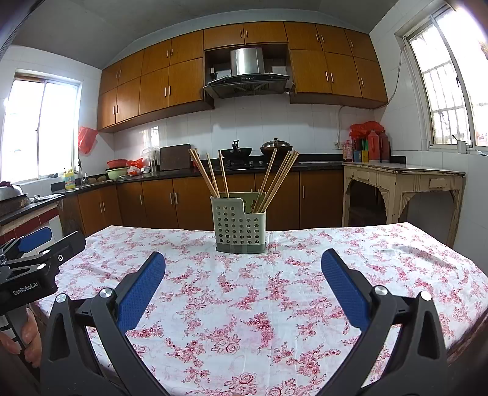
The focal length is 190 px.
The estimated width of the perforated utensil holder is 12.5 centimetres.
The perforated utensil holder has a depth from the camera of 43.9 centimetres.
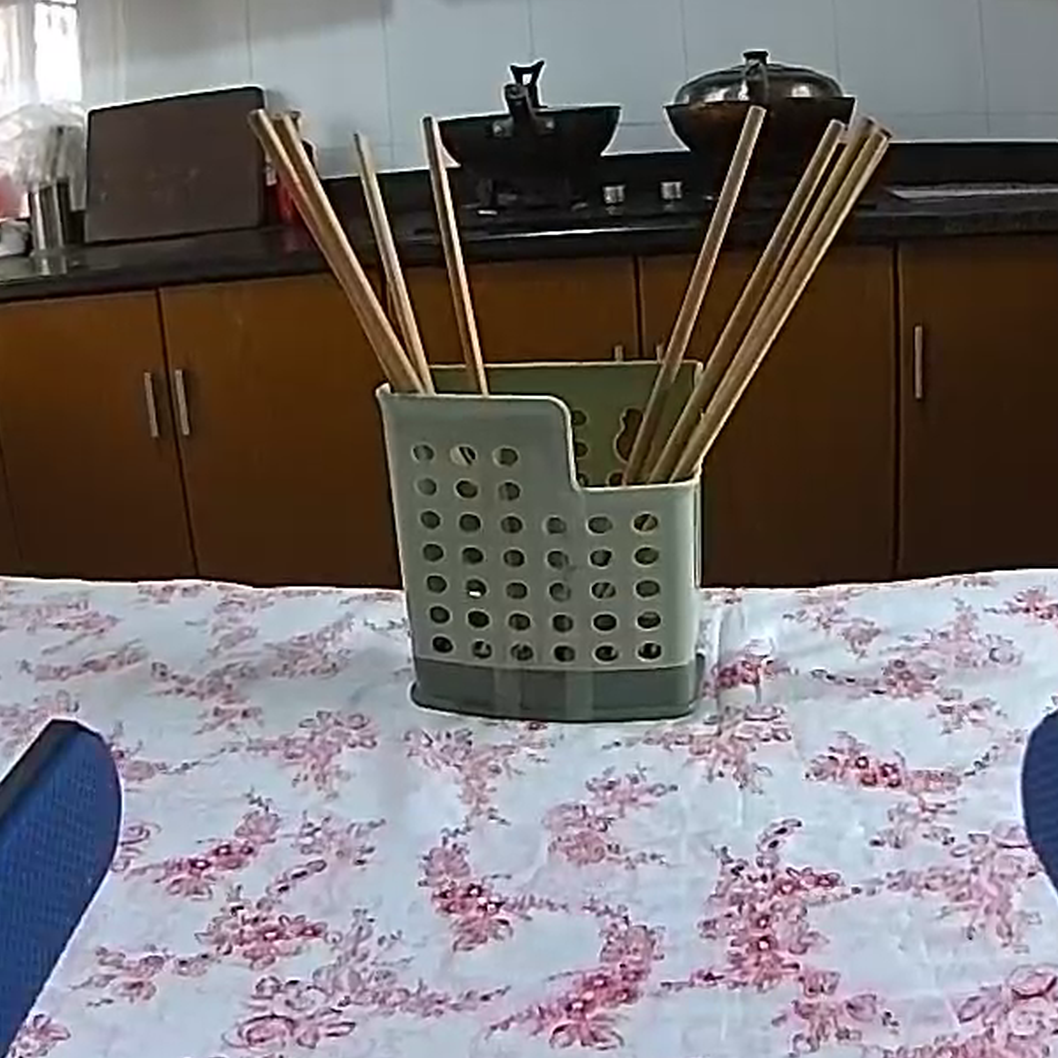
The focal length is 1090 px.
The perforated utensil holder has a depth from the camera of 43.9 centimetres.
